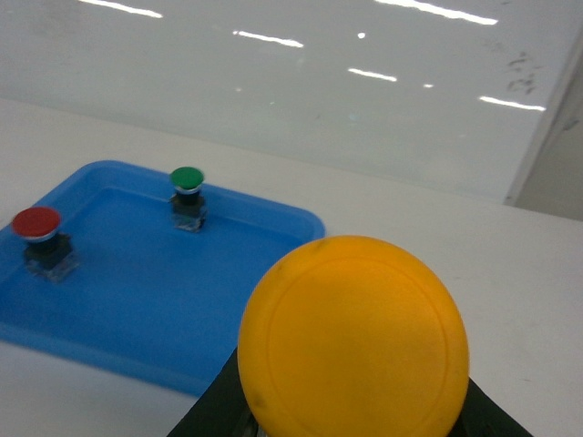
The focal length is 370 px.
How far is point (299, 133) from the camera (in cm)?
62.1
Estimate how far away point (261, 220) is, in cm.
47.3
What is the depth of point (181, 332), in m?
0.349
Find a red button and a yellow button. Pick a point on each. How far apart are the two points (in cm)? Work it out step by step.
Red button: at (36, 223), depth ≈ 33.0 cm
Yellow button: at (353, 335), depth ≈ 6.4 cm
Gap in the image plane ≈ 24.7 cm
Depth gap = 33.0 - 6.4 = 26.6 cm
Total distance = √(gap in the image plane² + depth gap²) = √(24.7² + 26.6²) = 36.3 cm
